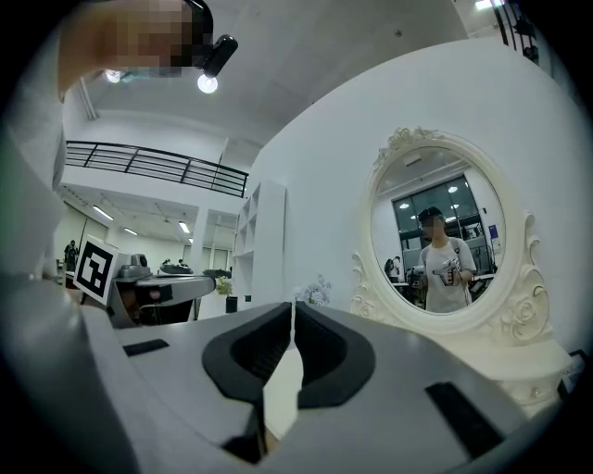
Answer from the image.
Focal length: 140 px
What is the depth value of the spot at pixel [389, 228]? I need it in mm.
494 mm
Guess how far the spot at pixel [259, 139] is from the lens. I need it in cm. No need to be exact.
366 cm
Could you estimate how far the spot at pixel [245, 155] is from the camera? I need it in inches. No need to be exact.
154 in
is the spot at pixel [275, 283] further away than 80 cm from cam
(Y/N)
Y
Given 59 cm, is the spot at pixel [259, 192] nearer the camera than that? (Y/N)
N
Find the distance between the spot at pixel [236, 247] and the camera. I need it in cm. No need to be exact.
168 cm
